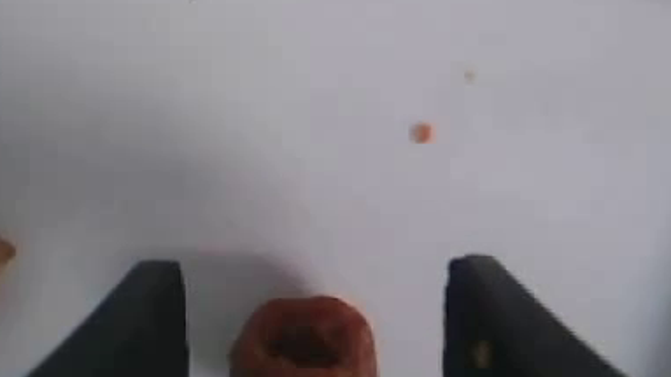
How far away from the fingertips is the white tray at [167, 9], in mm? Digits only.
68
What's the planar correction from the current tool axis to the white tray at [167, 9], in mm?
27 left, 30 up
